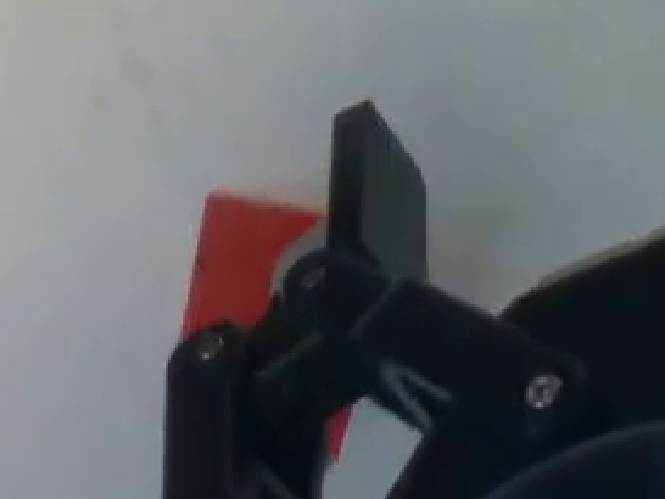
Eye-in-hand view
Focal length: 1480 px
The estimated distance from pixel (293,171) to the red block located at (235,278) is 3.9 centimeters.
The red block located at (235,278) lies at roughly 42.9 centimeters from the camera.
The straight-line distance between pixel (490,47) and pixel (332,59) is 4.2 centimeters.
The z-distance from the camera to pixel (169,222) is 42.4 centimeters.
